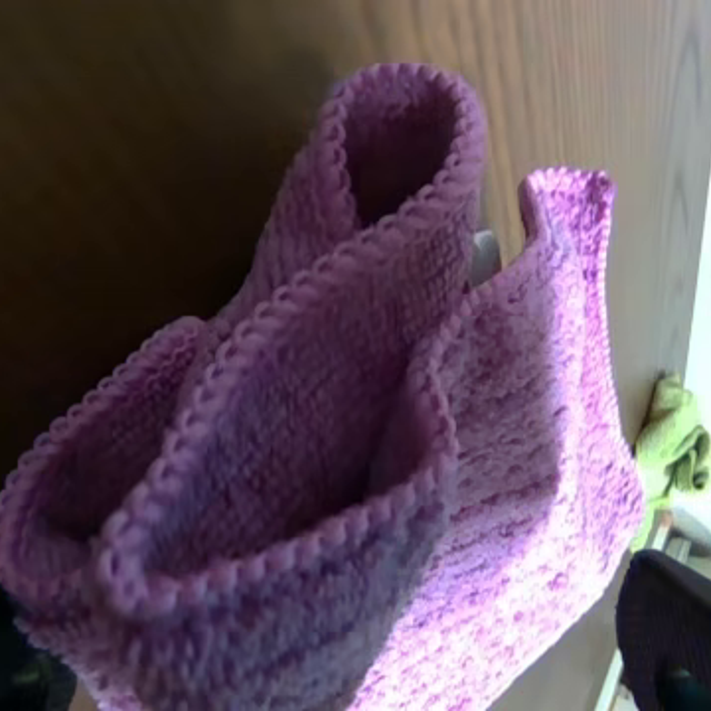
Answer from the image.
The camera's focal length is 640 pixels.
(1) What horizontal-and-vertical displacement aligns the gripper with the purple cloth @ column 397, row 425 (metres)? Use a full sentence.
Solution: 0.008 m to the right and 0.033 m up should do it.
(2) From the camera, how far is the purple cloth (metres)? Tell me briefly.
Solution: I'd estimate 0.074 m.
